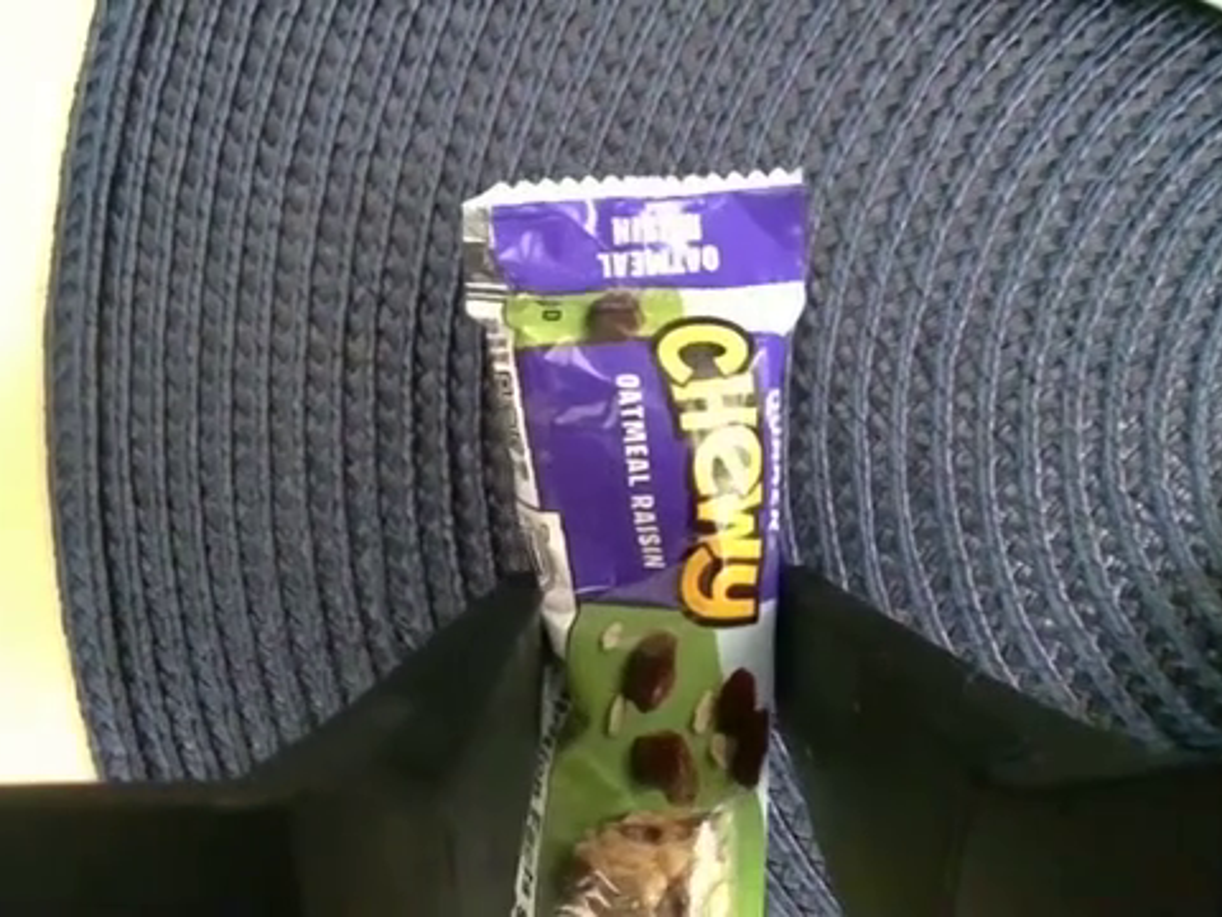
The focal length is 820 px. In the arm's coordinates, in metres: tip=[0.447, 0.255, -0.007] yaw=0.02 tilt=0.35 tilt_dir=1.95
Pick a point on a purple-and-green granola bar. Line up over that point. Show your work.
Purple-and-green granola bar: pixel (647, 551)
Spot straight below the gripper: (652, 600)
Gap right in the picture ≈ 0.000 m
Gap up in the picture ≈ 0.010 m
Picture right, in the arm's axes = (cos(yaw), sin(yaw)) = (cos(0.02), sin(0.02)) = (1.000, 0.020)
Picture up, in the arm's axes = (-sin(yaw), cos(yaw)) = (-0.020, 1.000)
Move = gap right × picture right + gap up × picture up = 0.000 × (1.000, 0.020) + 0.010 × (-0.020, 1.000) = (0.000, 0.010) m
New position = tip + move = (0.447, 0.255) + (0.000, 0.010) = (0.447, 0.265) m
Length of the move = √(0.000² + 0.010²) = 0.010 m
Lined up before moving (within 0.02 m)? 0.010 < 0.02, so yes
